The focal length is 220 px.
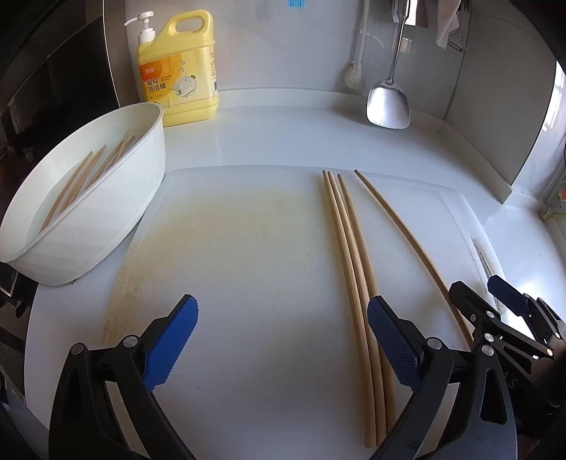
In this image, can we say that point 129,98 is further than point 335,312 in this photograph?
Yes

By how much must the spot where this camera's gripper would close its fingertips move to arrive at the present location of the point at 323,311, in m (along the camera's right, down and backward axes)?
(0.027, 0.015, -0.005)

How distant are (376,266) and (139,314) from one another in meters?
0.18

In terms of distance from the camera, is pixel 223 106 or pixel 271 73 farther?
pixel 223 106

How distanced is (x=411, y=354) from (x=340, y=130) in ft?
1.13

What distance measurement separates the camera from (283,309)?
136 millimetres

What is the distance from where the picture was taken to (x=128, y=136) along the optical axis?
25.8 centimetres

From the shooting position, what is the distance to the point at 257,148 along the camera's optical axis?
0.27m

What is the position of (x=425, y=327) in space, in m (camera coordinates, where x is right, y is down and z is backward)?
(0.105, 0.067, -0.125)

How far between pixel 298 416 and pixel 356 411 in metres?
0.04

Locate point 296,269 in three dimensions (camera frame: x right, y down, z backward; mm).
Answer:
(9, 23, -154)

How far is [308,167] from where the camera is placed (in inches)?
9.13

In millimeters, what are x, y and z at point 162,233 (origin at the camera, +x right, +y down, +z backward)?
(-106, -3, -170)

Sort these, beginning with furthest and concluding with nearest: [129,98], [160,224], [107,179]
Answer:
[129,98] → [160,224] → [107,179]

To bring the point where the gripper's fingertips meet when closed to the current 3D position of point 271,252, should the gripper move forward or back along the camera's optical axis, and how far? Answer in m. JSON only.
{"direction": "forward", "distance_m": 0.031}

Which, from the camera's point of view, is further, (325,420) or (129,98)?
(129,98)

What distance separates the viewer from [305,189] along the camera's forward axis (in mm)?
207

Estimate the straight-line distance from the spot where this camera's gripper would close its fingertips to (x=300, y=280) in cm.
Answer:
2.3

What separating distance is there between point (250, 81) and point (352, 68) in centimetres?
20.9

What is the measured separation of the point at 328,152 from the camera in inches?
10.68

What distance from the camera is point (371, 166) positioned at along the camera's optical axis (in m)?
0.26

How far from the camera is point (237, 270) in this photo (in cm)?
15.2

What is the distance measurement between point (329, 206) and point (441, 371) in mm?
164

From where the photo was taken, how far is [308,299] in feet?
0.46

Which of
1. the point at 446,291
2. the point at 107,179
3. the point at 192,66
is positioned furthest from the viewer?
the point at 192,66

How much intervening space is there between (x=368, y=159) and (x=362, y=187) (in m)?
0.09

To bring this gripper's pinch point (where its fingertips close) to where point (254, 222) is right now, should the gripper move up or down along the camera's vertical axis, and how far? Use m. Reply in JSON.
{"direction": "up", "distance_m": 0.046}
